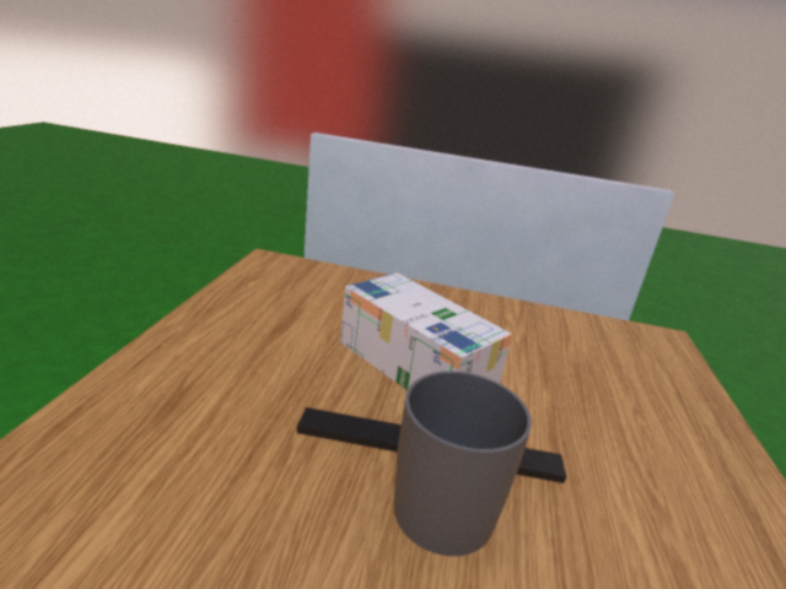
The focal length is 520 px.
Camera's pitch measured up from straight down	65°
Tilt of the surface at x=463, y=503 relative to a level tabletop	88°
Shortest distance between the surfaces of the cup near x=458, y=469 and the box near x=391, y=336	5.3 centimeters
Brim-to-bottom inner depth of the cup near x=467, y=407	7.1 centimeters
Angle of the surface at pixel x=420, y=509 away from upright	4°
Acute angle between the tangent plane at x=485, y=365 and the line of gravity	0°
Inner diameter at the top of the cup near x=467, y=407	6.5 centimeters
